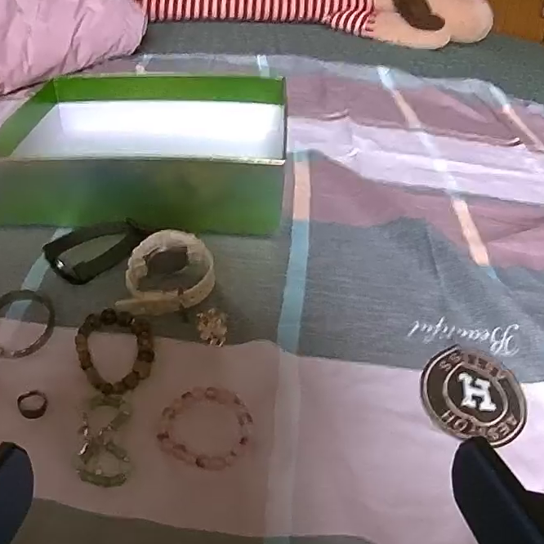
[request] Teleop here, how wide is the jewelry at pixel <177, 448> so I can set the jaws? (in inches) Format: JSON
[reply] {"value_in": 2.1}
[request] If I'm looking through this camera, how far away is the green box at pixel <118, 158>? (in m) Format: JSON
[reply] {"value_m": 0.373}
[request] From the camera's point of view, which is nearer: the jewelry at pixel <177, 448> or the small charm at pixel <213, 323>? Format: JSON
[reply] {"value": "jewelry"}
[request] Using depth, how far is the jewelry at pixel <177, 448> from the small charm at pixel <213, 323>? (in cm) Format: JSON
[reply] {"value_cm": 9.6}
